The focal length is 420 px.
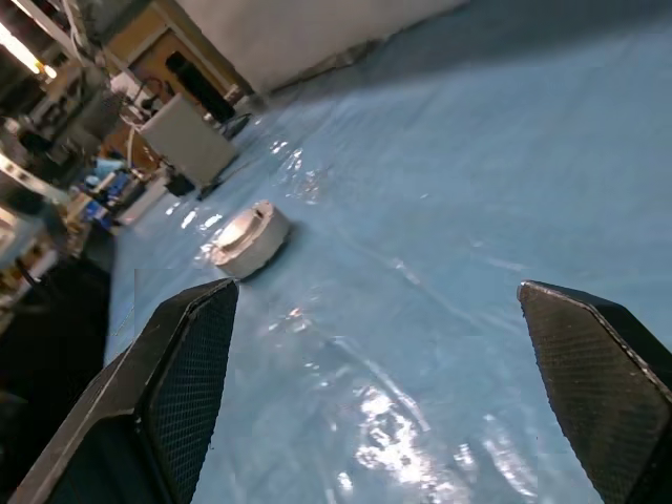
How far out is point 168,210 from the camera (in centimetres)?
90.9

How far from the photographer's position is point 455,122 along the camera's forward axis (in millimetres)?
375

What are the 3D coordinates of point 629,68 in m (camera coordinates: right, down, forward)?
(0.204, -0.128, 0.279)

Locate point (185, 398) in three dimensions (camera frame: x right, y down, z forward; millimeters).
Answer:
(-25, 24, 71)

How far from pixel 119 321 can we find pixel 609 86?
25.62 inches

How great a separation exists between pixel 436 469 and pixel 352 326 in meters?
0.11

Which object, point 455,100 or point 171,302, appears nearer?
point 171,302

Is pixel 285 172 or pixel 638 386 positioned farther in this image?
pixel 285 172

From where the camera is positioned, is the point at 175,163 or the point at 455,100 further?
the point at 175,163

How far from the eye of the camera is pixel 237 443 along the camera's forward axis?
273 mm

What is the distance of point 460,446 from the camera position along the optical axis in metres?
0.18

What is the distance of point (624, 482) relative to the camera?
6.7 centimetres

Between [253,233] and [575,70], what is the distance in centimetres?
30.8

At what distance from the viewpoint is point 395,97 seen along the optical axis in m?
0.50

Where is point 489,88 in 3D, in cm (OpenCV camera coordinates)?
(14.7, -15.3, 37.7)

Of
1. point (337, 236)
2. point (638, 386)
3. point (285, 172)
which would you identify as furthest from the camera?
point (285, 172)

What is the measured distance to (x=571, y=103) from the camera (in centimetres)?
29.3

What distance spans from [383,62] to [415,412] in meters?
0.55

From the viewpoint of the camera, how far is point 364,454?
20.9cm

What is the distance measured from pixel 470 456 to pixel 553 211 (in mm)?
146

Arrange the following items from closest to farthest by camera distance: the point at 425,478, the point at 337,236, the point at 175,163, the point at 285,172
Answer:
the point at 425,478 → the point at 337,236 → the point at 285,172 → the point at 175,163

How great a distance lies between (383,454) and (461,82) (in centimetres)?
36.7

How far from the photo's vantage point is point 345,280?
0.32 m
